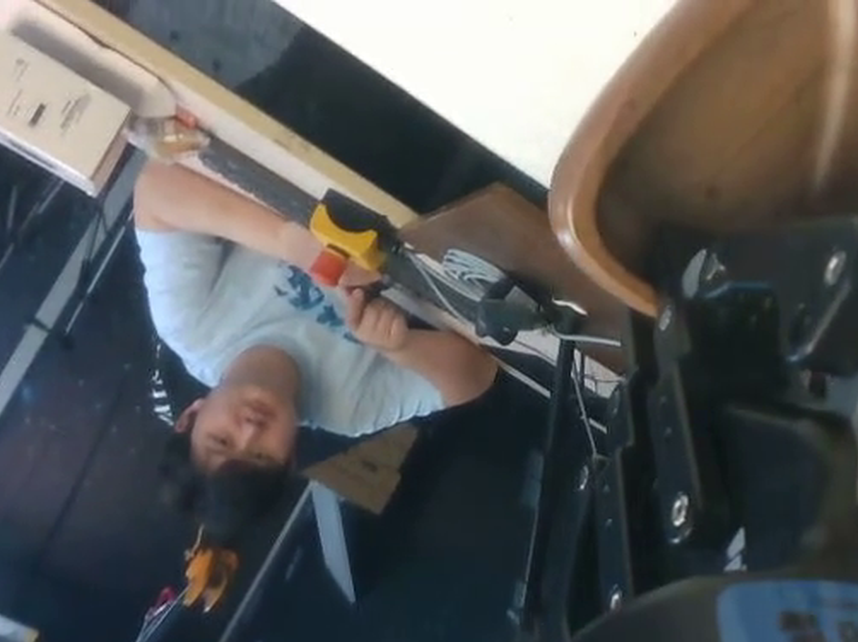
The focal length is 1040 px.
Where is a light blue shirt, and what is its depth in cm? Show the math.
Location: (223, 299)
Opposite edges: (145, 285), (442, 400)
Span in the image = √((442 - 145)² + (400 - 285)²) = 318 px
Real span ≈ 51.9 cm
Distance from the camera = focal length · real span / span in the image = 1040 · 51.9 / 318 = 169.7 cm
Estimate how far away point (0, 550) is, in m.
4.295
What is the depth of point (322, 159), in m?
1.198
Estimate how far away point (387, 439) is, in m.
3.468
